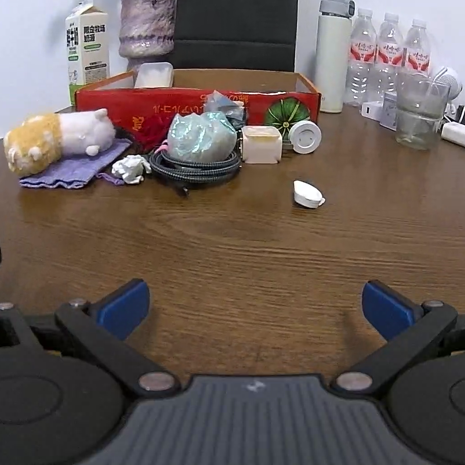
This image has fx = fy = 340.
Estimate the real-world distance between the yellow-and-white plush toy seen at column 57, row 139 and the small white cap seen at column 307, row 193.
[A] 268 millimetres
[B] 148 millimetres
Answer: [A] 268 millimetres
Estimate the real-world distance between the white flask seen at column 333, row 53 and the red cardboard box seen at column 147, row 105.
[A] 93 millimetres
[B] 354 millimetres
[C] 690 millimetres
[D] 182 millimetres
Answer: [B] 354 millimetres
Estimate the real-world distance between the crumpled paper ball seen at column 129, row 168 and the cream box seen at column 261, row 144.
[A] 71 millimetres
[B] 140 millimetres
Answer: [B] 140 millimetres
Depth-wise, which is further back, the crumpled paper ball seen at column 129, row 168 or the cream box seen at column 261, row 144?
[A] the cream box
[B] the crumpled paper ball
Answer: [A] the cream box
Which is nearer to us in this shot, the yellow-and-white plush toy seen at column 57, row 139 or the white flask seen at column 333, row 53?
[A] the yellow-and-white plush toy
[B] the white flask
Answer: [A] the yellow-and-white plush toy
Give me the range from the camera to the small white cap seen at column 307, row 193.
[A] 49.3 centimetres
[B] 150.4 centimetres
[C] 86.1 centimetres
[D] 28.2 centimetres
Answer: [D] 28.2 centimetres
